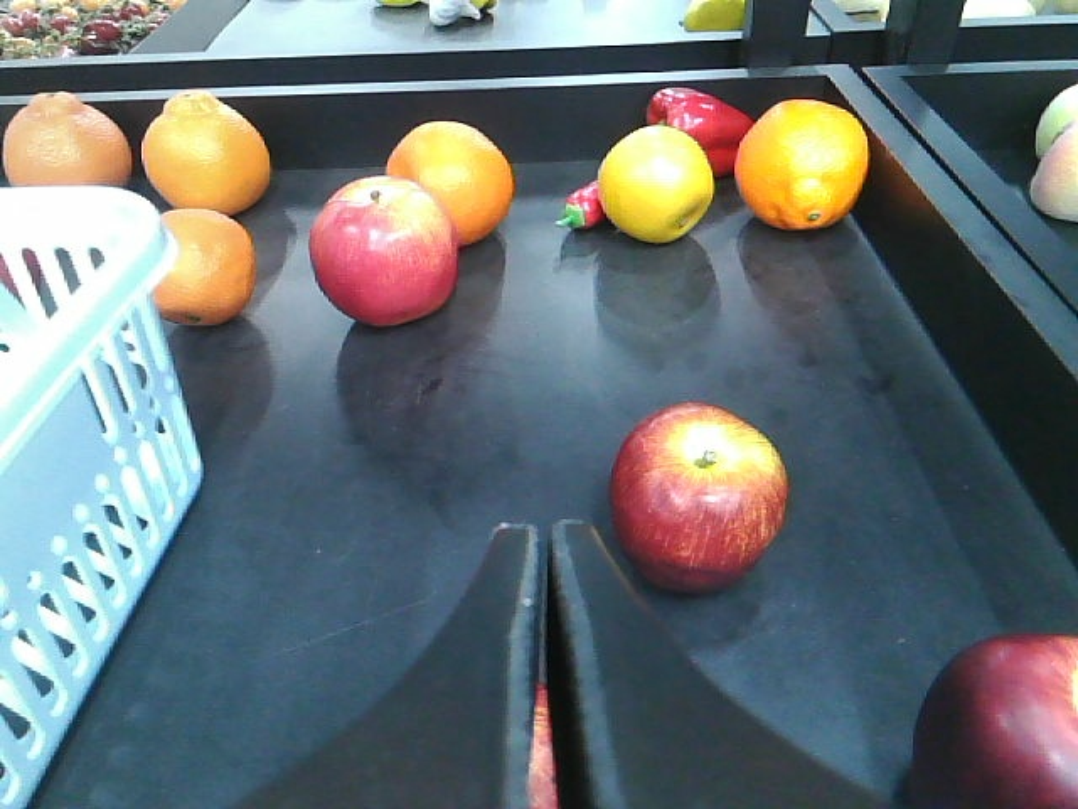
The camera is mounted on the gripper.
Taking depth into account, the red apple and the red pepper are 44.9 cm apart.
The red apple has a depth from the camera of 33.8 cm.
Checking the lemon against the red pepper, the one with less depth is the lemon.
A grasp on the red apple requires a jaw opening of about 7.4 cm.
